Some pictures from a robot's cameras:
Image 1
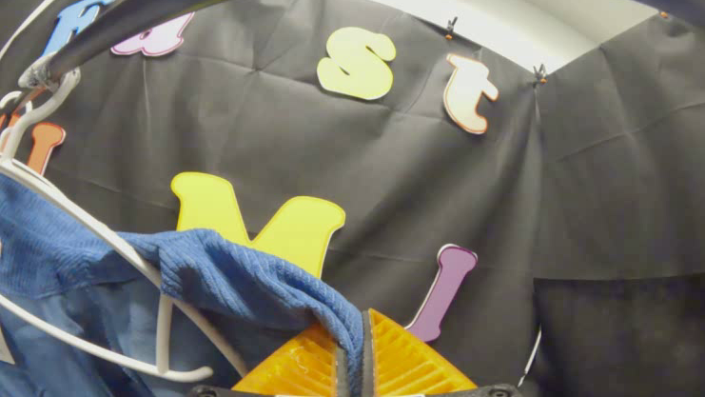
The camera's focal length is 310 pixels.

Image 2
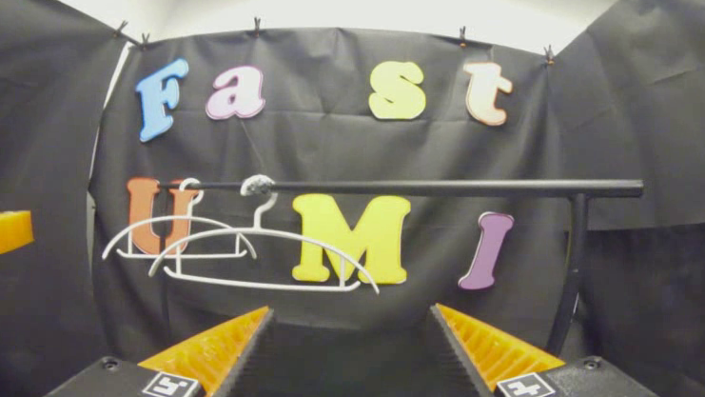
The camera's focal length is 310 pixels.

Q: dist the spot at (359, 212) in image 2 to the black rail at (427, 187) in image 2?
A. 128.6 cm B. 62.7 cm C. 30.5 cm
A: B.
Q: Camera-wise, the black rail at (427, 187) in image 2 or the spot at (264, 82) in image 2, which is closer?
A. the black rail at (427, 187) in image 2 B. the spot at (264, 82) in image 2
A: A.
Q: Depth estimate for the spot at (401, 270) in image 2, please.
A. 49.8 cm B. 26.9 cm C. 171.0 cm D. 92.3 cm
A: D.
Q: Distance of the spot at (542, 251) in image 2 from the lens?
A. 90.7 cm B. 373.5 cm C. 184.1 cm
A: A.
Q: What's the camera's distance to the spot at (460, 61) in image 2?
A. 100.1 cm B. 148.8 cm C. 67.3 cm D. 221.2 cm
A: A.
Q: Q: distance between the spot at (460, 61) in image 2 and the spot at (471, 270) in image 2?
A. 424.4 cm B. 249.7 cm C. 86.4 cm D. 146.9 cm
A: C.
